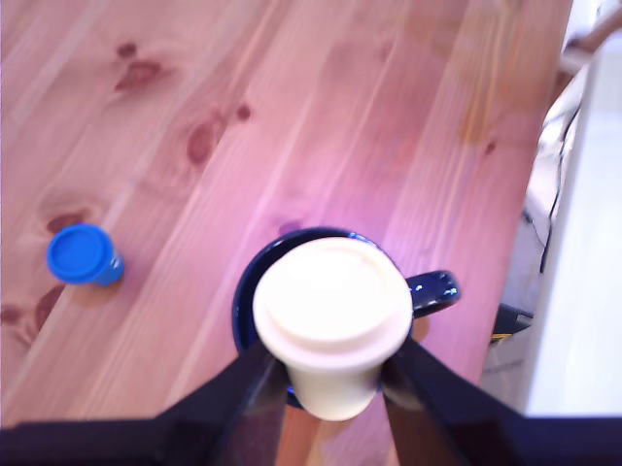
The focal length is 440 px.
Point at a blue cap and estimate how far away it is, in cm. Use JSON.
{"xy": [81, 251], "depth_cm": 25.8}
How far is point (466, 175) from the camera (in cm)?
32.8
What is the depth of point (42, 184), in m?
0.313
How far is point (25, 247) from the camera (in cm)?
29.8
